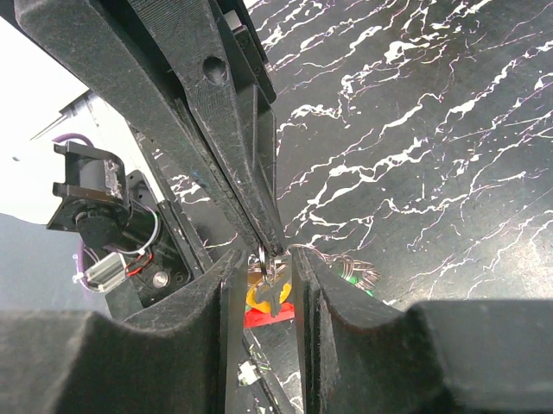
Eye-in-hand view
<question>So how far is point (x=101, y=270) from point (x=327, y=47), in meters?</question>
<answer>Around 0.431 m.</answer>
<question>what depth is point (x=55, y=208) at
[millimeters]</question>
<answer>The depth is 301 mm.</answer>
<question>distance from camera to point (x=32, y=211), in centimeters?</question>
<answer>That's 29.7 cm.</answer>
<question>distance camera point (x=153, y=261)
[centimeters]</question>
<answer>That's 41.7 cm.</answer>
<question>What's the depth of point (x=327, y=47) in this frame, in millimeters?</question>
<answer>Roughly 485 mm from the viewpoint.</answer>
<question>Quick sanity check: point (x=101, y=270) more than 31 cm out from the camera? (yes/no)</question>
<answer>yes</answer>
